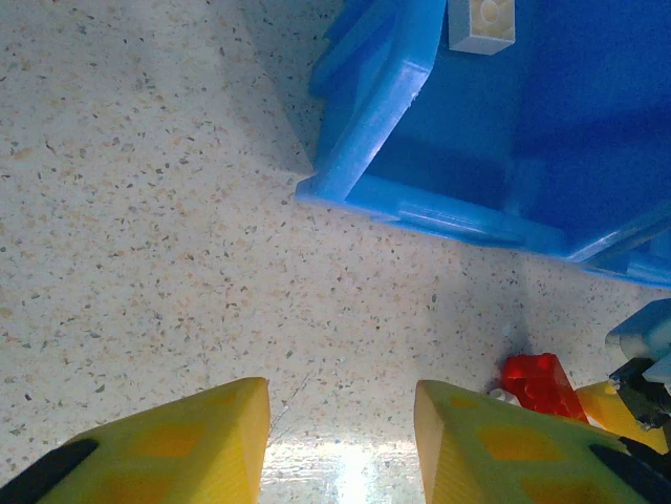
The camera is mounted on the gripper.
### How much distance separates the camera from the blue containers at [398, 158] in mm? No need to be exact.
236

### Is the surface at [468, 147] in front of the surface at [178, 131], as seen from the camera?
no

### Say the depth of the surface at [309, 386]. [mm] No need to be exact.
228

### Checking: how far is the surface at [564, 103] from my camera right now in mm? No need to be exact.
235

### Given the surface at [435, 424] and the surface at [177, 298], return the one farther from the camera.
surface at [177, 298]

